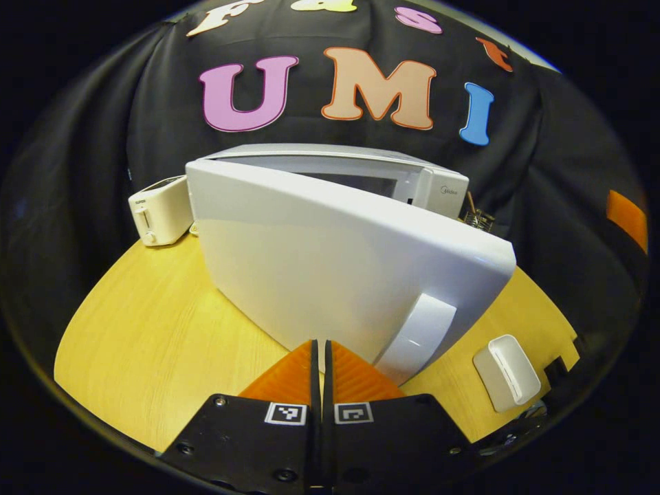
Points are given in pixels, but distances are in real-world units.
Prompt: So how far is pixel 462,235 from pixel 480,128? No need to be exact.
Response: 80 centimetres

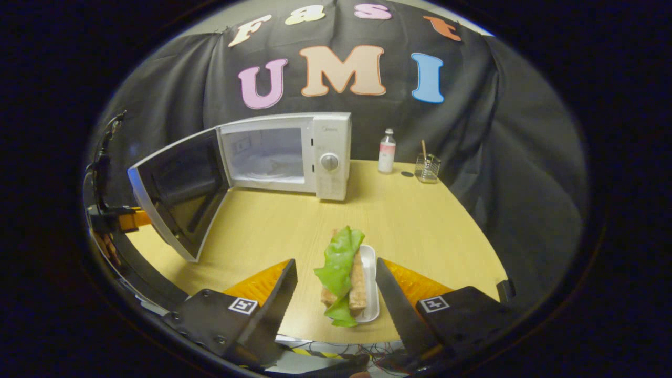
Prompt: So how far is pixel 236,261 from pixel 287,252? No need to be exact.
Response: 12 centimetres

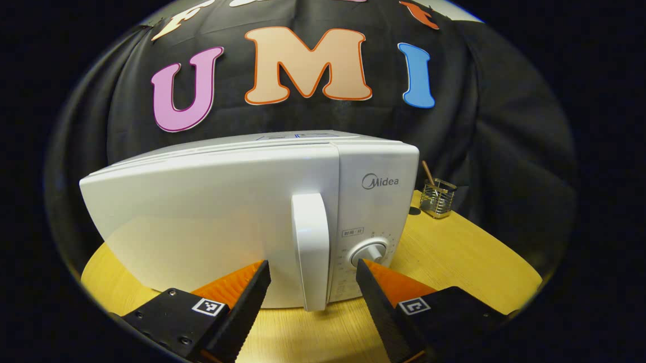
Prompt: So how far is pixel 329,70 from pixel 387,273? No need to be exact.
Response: 52 centimetres

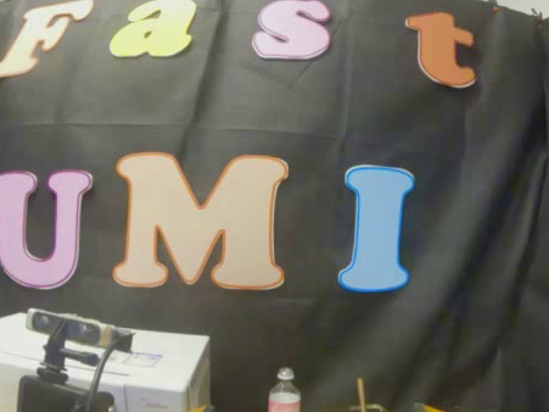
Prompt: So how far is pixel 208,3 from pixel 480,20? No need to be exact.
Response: 78 centimetres

